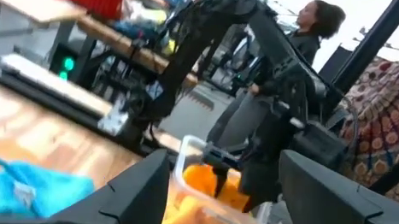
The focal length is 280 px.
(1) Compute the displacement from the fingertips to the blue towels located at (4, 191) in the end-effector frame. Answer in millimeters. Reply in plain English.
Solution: 211 mm to the left, 111 mm down and 137 mm forward, relative to the hand.
